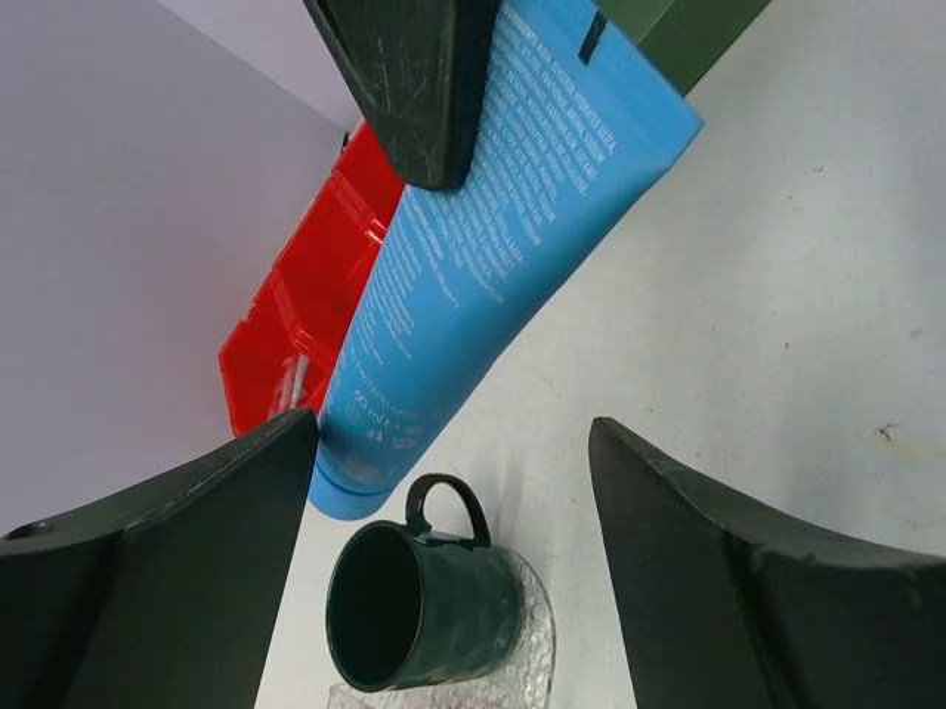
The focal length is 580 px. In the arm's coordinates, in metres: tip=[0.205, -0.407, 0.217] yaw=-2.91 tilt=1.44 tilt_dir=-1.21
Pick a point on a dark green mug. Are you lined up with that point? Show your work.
Dark green mug: at (424, 604)
Spot straight below the gripper: (450, 427)
Error right in the image ≈ -0.135 m
Error up in the image ≈ -0.025 m
Image right, in the arm's axes = (cos(yaw), sin(yaw)) = (cos(-2.91), sin(-2.91)) = (-0.973, -0.230)
Image up, in the arm's axes = (-sin(yaw), cos(yaw)) = (0.230, -0.973)
Move = error right × image right + error up × image up = -0.135 × (-0.973, -0.230) + (-0.025) × (0.230, -0.973) = (0.126, 0.055) m
Target = tip + move = (0.205, -0.407) + (0.126, 0.055) = (0.331, -0.352) m
Distance to move = √(0.126² + 0.055²) = 0.137 m
Lined up (within 0.02 m)? 0.137 ≥ 0.02, so no
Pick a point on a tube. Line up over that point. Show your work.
Tube: at (580, 133)
Spot straight below the gripper: (450, 427)
Error right in the image ≈ 0.073 m
Error up in the image ≈ 0.008 m
Image right, in the arm's axes = (cos(yaw), sin(yaw)) = (cos(-2.91), sin(-2.91)) = (-0.973, -0.230)
Image up, in the arm's axes = (-sin(yaw), cos(yaw)) = (0.230, -0.973)
Move = error right × image right + error up × image up = 0.073 × (-0.973, -0.230) + 0.008 × (0.230, -0.973) = (-0.069, -0.025) m
Target = tip + move = (0.205, -0.407) + (-0.069, -0.025) = (0.136, -0.432) m
Distance to move = √((-0.069)² + (-0.025)²) = 0.073 m
Lined up before moving (within 0.02 m)? 0.073 ≥ 0.02, so no
